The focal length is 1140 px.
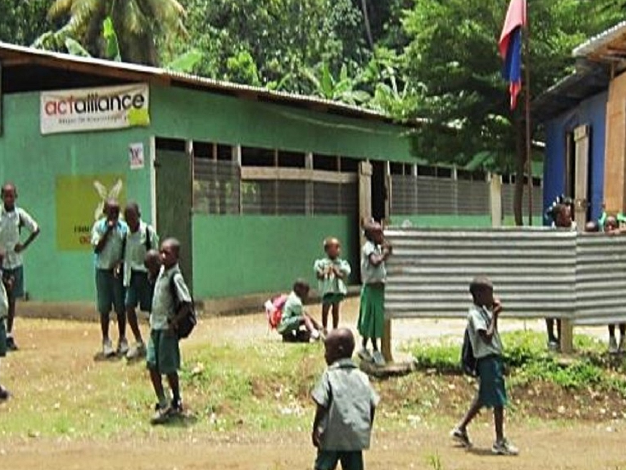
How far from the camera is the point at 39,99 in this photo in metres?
14.5

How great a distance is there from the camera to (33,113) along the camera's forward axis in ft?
47.9

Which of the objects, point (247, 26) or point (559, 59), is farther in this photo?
point (247, 26)

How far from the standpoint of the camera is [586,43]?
1263 centimetres

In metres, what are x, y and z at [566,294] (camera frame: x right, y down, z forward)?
(2.24, 0.53, 10.14)

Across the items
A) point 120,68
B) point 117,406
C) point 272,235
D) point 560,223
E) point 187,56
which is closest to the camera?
point 117,406

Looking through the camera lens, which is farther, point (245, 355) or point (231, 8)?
point (231, 8)

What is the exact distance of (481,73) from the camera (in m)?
17.6

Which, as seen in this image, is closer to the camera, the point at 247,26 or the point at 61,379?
the point at 61,379

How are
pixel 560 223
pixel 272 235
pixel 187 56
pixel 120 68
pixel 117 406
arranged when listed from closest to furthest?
pixel 117 406 → pixel 560 223 → pixel 120 68 → pixel 272 235 → pixel 187 56

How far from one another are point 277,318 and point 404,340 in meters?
1.51

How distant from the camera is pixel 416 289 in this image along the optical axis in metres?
10.0

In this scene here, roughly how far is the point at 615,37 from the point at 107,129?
619 cm

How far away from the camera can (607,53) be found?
13130 mm

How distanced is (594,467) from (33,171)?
9431 mm

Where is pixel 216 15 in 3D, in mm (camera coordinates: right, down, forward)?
(-2874, -6497, 33812)

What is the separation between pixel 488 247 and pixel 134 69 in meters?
5.48

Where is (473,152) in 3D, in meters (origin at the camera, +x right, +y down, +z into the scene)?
(2.56, -1.32, 18.29)

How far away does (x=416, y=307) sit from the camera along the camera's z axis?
10008 millimetres

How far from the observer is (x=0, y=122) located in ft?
48.4

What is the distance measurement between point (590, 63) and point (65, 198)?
6791 mm

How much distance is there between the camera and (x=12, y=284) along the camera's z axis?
1094 cm

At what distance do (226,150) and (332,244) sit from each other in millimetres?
4351
